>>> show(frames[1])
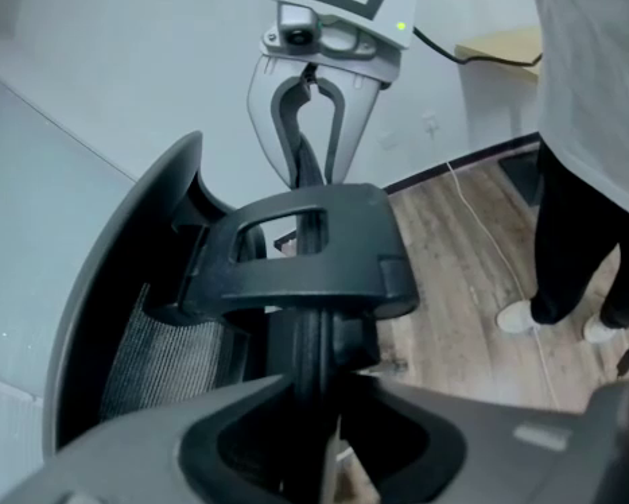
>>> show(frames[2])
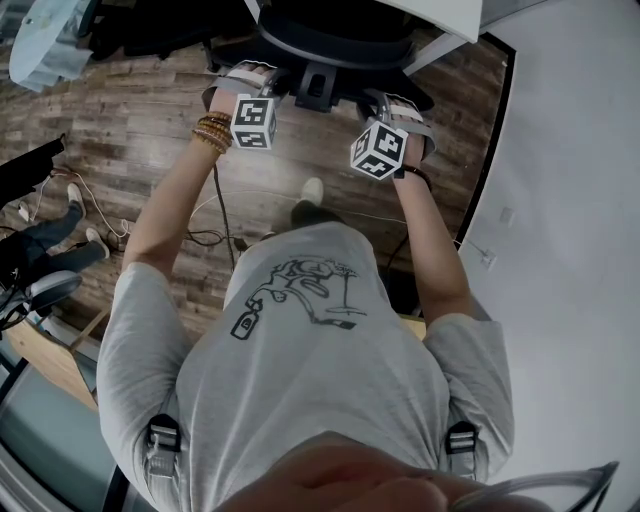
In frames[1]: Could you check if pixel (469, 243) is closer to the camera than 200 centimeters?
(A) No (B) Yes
B
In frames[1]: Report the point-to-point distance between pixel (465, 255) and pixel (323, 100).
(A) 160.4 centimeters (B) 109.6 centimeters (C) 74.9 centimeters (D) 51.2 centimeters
B
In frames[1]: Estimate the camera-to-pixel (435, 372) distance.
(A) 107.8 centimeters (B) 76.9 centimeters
B
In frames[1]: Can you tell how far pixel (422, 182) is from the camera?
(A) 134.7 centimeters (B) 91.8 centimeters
A
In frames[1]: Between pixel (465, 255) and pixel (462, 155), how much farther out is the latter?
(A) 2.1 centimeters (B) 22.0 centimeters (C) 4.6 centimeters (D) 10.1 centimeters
B
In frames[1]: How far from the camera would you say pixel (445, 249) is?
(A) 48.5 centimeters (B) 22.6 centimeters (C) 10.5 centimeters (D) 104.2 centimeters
D
